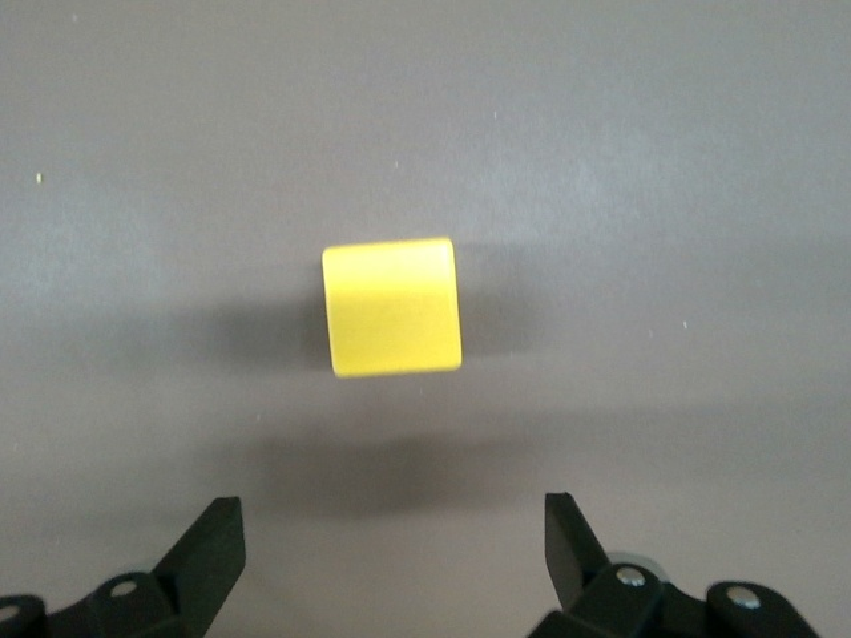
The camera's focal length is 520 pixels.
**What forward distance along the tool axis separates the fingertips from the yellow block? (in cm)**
3.9

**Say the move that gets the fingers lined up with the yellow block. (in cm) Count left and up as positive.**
+0.3, +6.7

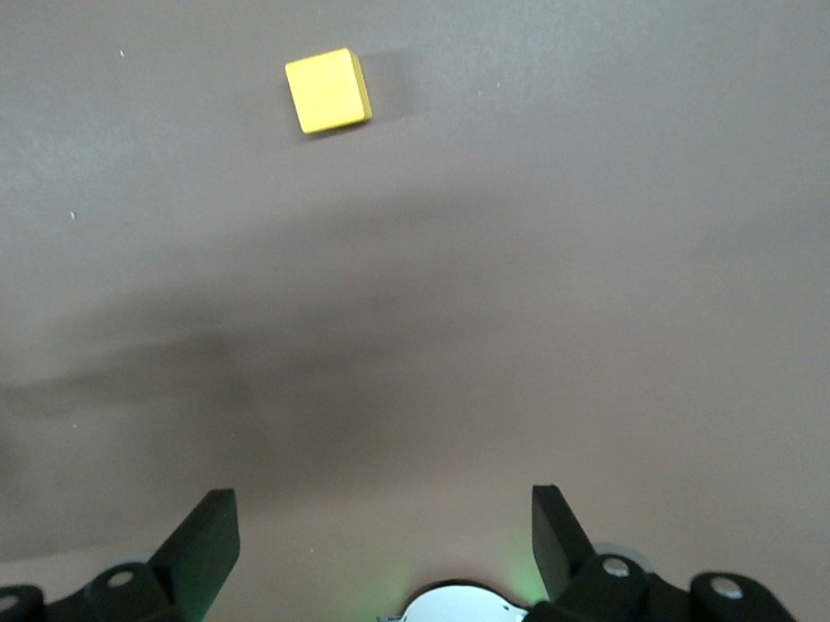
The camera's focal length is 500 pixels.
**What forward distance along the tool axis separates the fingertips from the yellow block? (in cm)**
23.3

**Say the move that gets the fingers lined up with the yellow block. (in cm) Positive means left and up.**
+5.4, +20.5

